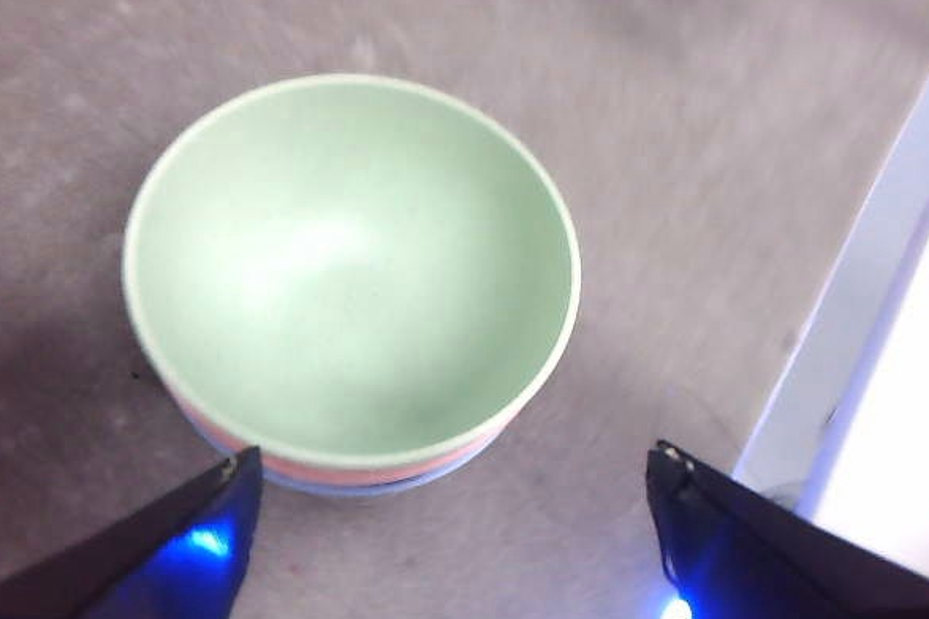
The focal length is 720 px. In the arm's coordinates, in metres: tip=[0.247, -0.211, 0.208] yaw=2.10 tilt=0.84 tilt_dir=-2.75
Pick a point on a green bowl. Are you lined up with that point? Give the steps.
Green bowl: at (353, 266)
Where the gripper would land, going straight down: (386, 595)
Gap right in the picture: about -0.023 m
Gap up in the picture: about 0.147 m
Picture right, in the arm's axes = (cos(yaw), sin(yaw)) = (cos(2.10), sin(2.10)) = (-0.505, 0.863)
Picture up, in the arm's axes = (-sin(yaw), cos(yaw)) = (-0.863, -0.505)
Move = gap right * picture right + gap up * picture up = -0.023 * (-0.505, 0.863) + 0.147 * (-0.863, -0.505) = (-0.115, -0.094) m
Target = tip + move = (0.247, -0.211) + (-0.115, -0.094) = (0.132, -0.305) m
Length of the move = sqrt((-0.115)^2 + (-0.094)^2) = 0.149 m
Lined up (within 0.02 m)? 0.149 >= 0.02, so no
